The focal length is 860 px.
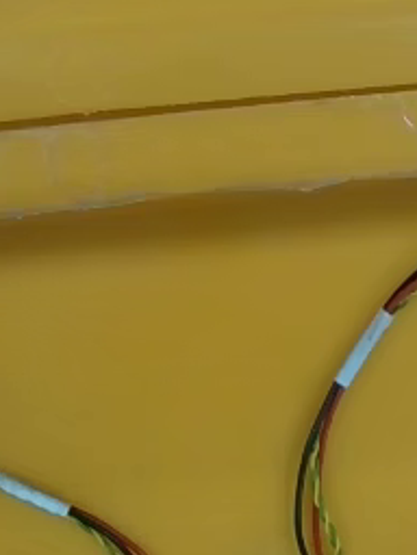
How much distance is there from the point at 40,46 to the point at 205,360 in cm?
10.2

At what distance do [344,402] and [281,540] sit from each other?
0.046 m

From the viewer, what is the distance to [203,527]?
244 mm

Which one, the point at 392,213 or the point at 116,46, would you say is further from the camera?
the point at 392,213

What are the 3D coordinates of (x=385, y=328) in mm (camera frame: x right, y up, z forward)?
(49, -14, 238)

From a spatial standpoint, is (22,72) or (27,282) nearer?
(22,72)

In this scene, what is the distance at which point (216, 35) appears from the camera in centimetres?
16.8

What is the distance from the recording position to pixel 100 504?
0.243 meters

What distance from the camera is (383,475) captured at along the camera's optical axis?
0.797 feet

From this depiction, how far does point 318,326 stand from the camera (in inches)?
9.37

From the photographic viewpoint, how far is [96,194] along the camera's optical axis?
0.171 metres

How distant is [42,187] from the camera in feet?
0.559

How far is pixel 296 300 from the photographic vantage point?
237mm

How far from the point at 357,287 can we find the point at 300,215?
25 millimetres

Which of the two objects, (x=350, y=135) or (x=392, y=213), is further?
(x=392, y=213)

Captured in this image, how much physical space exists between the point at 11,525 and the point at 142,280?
8.2 centimetres

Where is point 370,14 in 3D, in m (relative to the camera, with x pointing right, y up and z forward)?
(0.031, 0.049, 0.169)

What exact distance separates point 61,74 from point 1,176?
22mm

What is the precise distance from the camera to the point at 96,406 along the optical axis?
0.789 ft

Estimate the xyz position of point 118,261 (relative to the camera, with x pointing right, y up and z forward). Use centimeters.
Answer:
(-2.4, 0.4, 23.6)

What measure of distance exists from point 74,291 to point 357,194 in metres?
0.081
